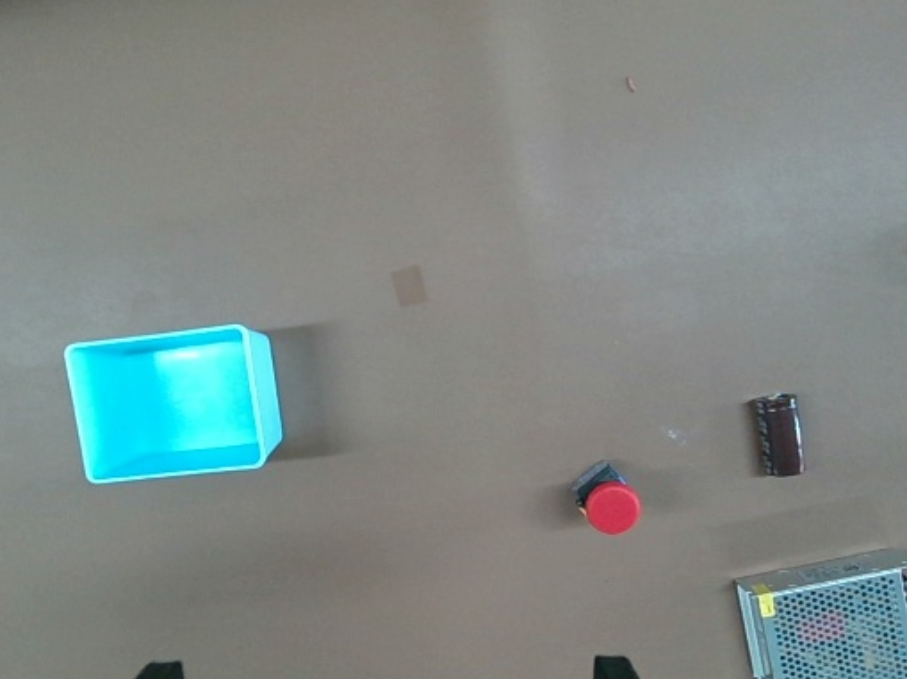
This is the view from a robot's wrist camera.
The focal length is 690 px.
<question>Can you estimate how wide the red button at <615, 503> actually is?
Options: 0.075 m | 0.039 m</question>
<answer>0.039 m</answer>
